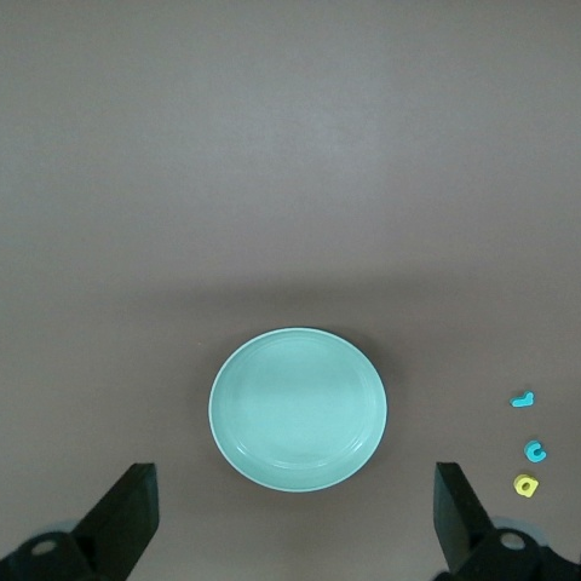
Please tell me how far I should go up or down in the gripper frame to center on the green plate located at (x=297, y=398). down by 90 mm
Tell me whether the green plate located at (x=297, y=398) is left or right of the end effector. left
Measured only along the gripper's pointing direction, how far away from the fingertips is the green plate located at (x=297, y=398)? ~372 mm
